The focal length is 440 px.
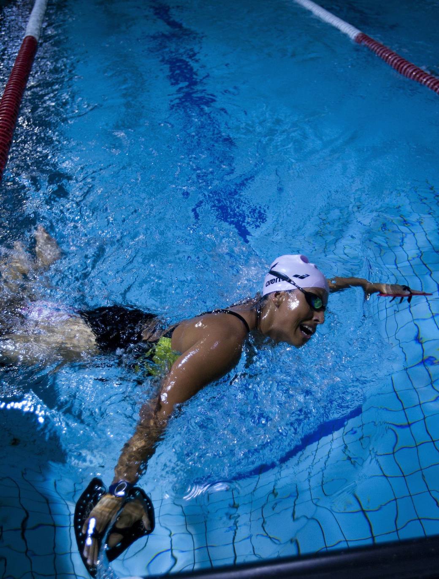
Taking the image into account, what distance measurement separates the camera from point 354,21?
8859 mm

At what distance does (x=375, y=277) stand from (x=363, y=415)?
54.2 inches

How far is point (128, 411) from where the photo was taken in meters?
2.79

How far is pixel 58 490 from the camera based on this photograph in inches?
91.8

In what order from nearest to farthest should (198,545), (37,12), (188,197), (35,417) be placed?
(198,545) < (35,417) < (188,197) < (37,12)

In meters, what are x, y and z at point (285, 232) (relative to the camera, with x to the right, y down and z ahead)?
(0.67, -0.58, 4.44)

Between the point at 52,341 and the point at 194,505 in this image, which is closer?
the point at 194,505

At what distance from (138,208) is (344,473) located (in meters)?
3.20

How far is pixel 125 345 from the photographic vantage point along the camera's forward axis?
284 centimetres

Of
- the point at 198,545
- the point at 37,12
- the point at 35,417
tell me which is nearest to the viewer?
the point at 198,545

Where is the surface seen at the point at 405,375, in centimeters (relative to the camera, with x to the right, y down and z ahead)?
(129, 60, 304)

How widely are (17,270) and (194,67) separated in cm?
525

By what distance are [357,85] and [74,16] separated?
601cm

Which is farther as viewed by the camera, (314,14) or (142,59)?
(314,14)

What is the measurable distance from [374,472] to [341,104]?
5284 mm

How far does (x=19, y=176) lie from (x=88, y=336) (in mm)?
2747

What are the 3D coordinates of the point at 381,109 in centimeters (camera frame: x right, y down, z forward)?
(227, -252, 612)

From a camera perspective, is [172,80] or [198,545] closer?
[198,545]

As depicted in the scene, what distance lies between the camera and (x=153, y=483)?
246 centimetres

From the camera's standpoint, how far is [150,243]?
4219 millimetres

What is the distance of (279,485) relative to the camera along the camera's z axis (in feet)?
8.19

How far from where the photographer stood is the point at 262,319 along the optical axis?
254 centimetres

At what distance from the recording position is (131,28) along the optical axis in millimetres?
8445
